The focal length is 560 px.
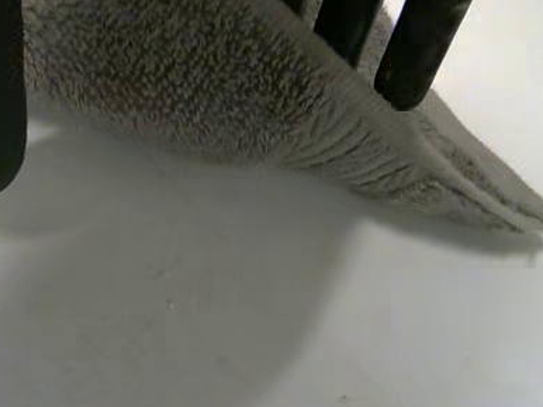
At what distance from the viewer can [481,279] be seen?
0.932ft

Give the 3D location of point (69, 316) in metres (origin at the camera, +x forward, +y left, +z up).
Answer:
(0.207, 0.076, -0.043)

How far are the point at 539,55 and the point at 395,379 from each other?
26.9 centimetres

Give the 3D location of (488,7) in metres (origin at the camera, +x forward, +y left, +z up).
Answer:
(0.408, -0.157, 0.142)

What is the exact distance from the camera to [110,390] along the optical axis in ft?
0.662

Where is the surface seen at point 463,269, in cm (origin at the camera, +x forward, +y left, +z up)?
(28.2, -9.1, -3.1)

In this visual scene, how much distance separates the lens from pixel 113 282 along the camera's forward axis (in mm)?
218

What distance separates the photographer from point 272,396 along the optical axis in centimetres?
22.2

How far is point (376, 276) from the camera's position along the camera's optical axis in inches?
10.33

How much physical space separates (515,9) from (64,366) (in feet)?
1.286

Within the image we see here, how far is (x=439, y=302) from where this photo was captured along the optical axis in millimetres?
269

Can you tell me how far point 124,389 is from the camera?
8.02 inches

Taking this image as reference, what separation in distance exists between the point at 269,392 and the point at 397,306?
73mm

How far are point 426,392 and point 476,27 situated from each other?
0.849 ft

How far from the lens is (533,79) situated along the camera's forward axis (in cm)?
38.2

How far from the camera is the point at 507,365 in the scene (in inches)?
10.55
